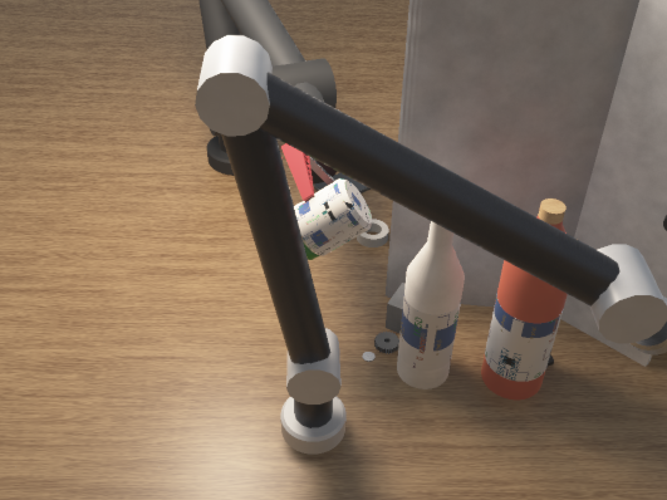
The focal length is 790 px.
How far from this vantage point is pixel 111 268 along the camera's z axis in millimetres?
1305

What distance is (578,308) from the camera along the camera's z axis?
3.911 ft

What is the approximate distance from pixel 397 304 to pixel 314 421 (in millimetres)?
241

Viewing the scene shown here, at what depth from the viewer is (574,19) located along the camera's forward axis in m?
0.930

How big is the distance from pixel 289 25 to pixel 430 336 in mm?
1193

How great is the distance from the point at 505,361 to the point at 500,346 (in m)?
0.024

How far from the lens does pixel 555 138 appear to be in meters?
1.039

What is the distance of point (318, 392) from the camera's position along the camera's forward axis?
0.966m

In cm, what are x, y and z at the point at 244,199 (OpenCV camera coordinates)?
(-8.9, -5.1, 79.5)

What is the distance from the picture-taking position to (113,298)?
4.109 ft

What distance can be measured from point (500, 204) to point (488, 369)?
0.442 metres

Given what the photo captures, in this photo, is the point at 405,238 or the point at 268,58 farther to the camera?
the point at 405,238

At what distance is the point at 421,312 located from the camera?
102.9 cm

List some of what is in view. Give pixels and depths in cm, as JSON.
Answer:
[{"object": "jar", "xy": [332, 217], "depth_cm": 100.3}, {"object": "bottle", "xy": [523, 324], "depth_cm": 101.6}]

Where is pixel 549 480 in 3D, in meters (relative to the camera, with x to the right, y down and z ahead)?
(0.278, 0.296, 1.014)

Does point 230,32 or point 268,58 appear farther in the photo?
point 230,32

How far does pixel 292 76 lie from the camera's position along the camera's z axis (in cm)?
120.2

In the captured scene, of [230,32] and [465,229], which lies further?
[230,32]
